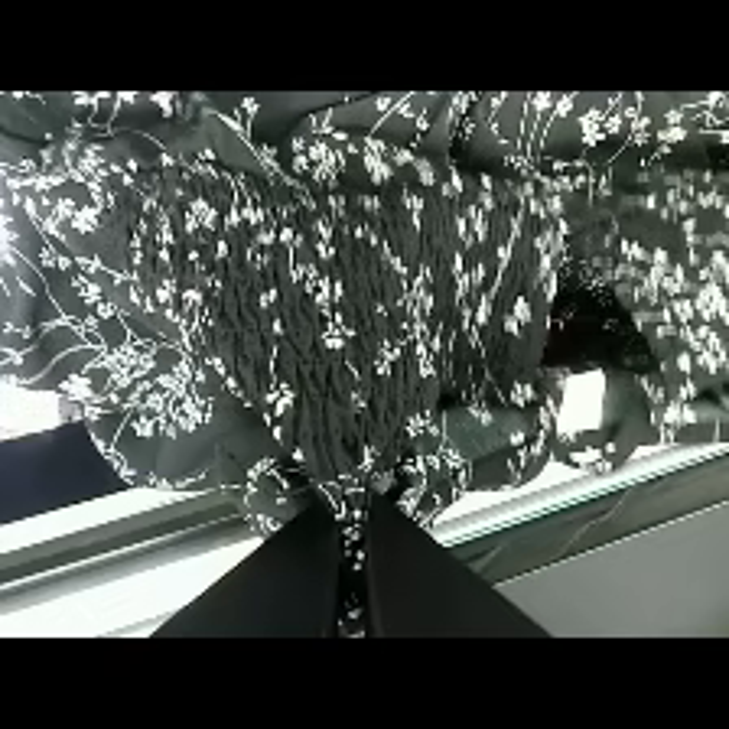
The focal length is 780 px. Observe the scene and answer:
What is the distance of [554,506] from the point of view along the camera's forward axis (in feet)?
1.386

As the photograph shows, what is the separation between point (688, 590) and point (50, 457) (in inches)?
14.72

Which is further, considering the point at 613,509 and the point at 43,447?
the point at 613,509

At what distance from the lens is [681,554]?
45.9cm

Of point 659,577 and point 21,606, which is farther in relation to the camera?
point 659,577

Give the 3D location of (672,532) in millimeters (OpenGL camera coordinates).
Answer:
(191, -89, -451)

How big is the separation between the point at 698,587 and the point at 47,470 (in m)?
0.380

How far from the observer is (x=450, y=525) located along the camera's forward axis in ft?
1.338

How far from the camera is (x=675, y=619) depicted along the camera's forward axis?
474 millimetres

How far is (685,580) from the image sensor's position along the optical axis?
1.533 feet

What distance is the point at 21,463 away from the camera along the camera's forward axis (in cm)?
31.2

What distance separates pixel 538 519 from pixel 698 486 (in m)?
0.103

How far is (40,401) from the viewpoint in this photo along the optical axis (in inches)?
11.98

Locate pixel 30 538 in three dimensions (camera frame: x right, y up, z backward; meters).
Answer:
(-0.128, -0.067, -0.325)

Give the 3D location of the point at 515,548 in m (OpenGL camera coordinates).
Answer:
(0.095, -0.092, -0.422)

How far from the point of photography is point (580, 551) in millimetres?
436

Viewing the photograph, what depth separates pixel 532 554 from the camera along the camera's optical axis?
16.79 inches

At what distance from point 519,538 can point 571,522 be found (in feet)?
0.106

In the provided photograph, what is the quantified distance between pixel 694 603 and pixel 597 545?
3.61 inches
